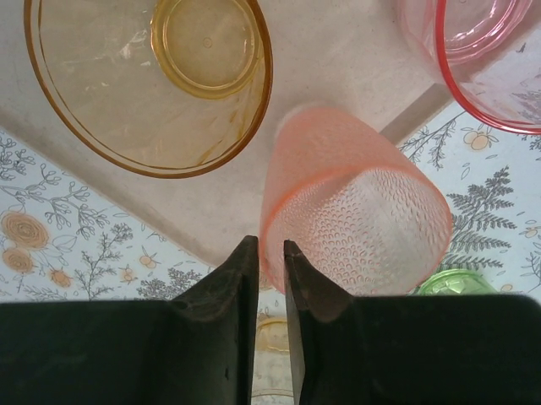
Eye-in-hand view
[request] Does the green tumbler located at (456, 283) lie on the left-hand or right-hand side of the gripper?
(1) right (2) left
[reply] (1)
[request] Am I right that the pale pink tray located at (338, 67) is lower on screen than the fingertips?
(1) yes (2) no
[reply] (2)
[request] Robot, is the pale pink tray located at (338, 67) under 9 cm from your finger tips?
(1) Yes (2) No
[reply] (2)
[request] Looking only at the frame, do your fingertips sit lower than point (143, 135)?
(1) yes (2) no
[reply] (1)
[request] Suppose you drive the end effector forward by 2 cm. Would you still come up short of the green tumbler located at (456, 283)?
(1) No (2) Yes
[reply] (2)
